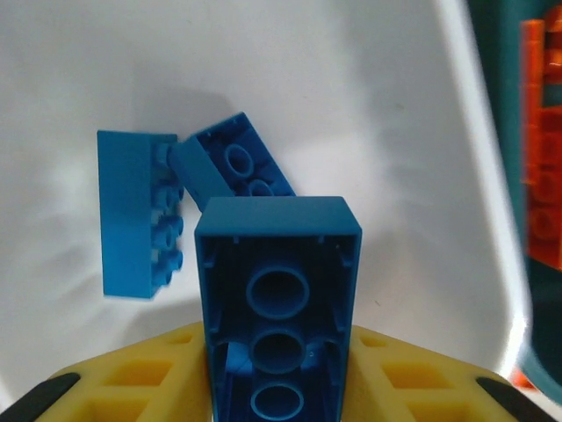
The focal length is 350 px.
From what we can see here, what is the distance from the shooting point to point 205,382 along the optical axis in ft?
0.254

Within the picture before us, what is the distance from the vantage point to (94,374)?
0.064 metres

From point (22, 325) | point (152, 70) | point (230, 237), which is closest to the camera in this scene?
point (230, 237)

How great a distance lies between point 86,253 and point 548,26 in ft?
0.717

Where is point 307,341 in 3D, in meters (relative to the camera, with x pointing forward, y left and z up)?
(0.078, -0.007, -0.029)

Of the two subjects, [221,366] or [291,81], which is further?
[291,81]

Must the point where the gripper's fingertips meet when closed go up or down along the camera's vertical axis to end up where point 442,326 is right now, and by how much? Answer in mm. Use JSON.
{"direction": "down", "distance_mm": 23}

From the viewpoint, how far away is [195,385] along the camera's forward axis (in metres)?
0.069

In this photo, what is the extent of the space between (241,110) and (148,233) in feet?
0.217

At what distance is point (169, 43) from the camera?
0.143 m

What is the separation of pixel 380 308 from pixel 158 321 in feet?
0.367

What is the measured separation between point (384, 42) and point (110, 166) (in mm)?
102

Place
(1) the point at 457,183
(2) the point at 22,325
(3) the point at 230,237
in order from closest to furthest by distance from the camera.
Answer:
1. (3) the point at 230,237
2. (1) the point at 457,183
3. (2) the point at 22,325

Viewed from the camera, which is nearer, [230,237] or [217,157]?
[230,237]

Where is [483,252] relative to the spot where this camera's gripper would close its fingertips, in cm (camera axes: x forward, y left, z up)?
(0.4, -5.9, 2.3)

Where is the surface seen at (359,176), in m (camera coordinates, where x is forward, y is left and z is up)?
(0.158, -0.038, 0.017)

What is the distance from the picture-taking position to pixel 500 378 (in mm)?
64

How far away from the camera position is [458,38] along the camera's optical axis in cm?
8.3

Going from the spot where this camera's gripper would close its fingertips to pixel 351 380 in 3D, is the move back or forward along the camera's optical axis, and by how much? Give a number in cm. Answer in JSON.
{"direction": "back", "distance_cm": 1.9}

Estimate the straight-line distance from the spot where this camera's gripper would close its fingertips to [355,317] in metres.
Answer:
0.093

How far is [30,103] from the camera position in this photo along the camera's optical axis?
0.148 meters

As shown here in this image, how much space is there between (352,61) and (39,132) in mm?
137

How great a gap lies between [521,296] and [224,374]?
0.085 meters

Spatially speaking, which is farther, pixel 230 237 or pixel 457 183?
pixel 457 183

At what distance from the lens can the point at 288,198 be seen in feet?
0.272

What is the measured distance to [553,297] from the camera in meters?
0.164

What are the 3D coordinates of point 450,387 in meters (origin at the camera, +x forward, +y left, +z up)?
(0.062, -0.032, -0.031)
